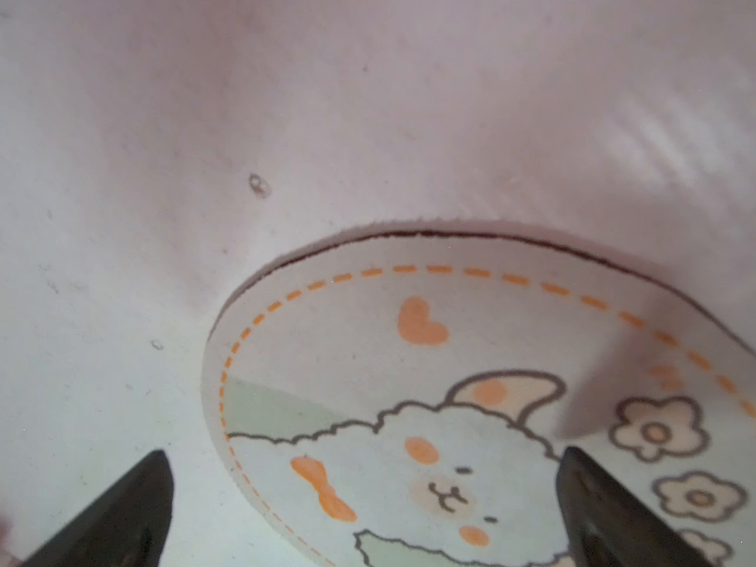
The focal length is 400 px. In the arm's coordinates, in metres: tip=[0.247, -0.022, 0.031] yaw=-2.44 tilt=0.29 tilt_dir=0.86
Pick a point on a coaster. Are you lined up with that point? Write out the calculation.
Coaster: at (412, 365)
Going straight down, the gripper lands at: (398, 398)
Gap right in the image ≈ 0.004 m
Gap up in the image ≈ 0.012 m
Image right, in the arm's axes = (cos(yaw), sin(yaw)) = (cos(-2.44), sin(-2.44)) = (-0.764, -0.645)
Image up, in the arm's axes = (-sin(yaw), cos(yaw)) = (0.645, -0.764)
Move = gap right · image right + gap up · image up = 0.004 · (-0.764, -0.645) + 0.012 · (0.645, -0.764) = (0.005, -0.012) m
Goal = tip + move = (0.247, -0.022) + (0.005, -0.012) = (0.252, -0.034) m
Length of the move = √(0.005² + (-0.012)²) = 0.013 m
Lined up (within 0.02 m)? 0.013 < 0.02, so yes
